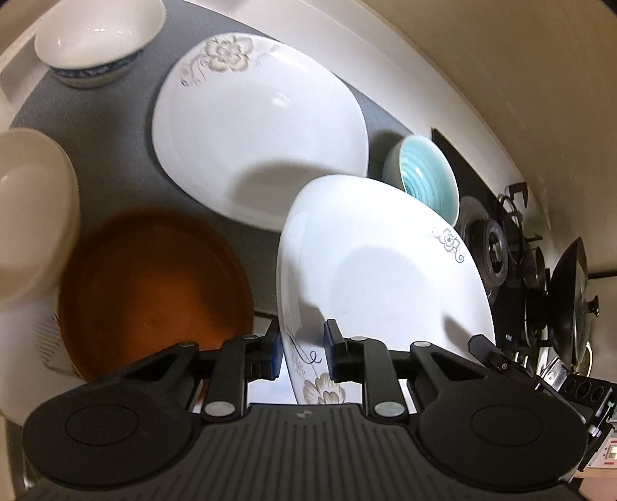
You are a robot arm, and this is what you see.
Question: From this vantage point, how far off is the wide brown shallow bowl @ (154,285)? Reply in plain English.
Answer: From where the picture was taken, the wide brown shallow bowl @ (154,285) is about 192 millimeters away.

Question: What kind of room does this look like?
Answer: a kitchen

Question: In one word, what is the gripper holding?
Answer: plate

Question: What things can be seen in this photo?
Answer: plates, bowls, a cup, a stove

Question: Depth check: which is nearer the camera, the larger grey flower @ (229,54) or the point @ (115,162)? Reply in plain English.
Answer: Looking at the larger grey flower @ (229,54) and the point @ (115,162), the camera sits closer to the point @ (115,162).

